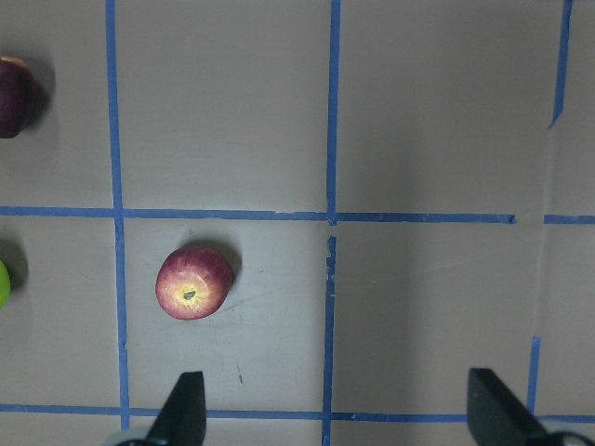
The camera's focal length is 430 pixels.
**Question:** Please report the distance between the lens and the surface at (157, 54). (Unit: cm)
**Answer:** Maybe 47 cm.

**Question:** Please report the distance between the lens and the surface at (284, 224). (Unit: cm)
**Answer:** Maybe 49 cm.

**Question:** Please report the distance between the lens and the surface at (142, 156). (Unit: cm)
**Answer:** Maybe 48 cm.

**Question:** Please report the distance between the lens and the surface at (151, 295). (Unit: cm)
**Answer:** Maybe 50 cm.

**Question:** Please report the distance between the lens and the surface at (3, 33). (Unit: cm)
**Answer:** Maybe 47 cm.

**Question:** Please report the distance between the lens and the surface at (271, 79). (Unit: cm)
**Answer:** Maybe 47 cm.

